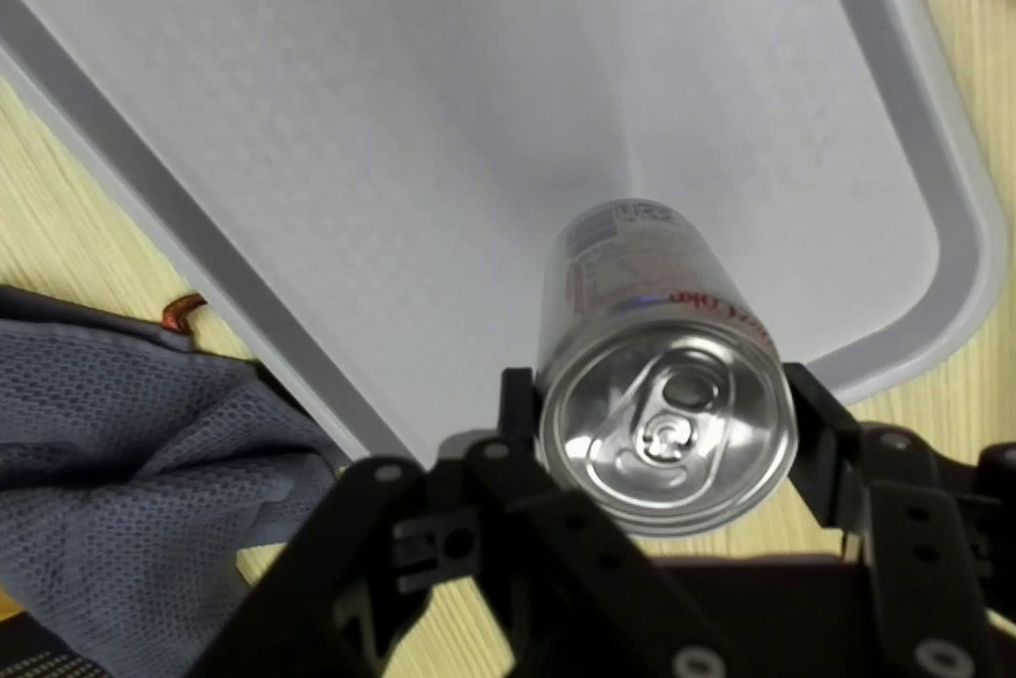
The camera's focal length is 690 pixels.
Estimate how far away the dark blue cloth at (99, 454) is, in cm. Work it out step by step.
Actual span: about 15.2 cm
Opposite edges: (0, 584), (190, 337)
Span in the image = sqrt((190 - 0)^2 + (584 - 337)^2) = 312 px
Distance = focal length * actual span / span in the image = 690 * 15.2 / 312 = 33.6 cm
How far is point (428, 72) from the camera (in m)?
0.273
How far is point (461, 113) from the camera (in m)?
0.279
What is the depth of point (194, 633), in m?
0.385
